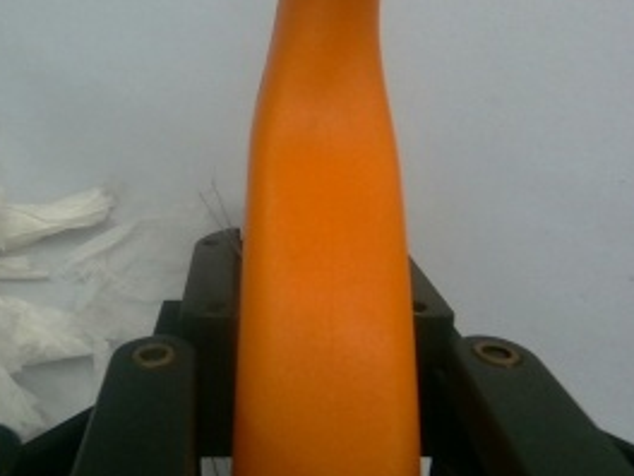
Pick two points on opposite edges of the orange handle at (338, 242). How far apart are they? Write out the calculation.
Actual size ≈ 2.3 cm
Opposite edges: (246, 242), (404, 242)
Size in the image = 404 − 246 = 158 px
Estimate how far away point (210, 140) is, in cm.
17.5
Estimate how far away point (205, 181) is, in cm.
16.8
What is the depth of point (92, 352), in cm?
14.3
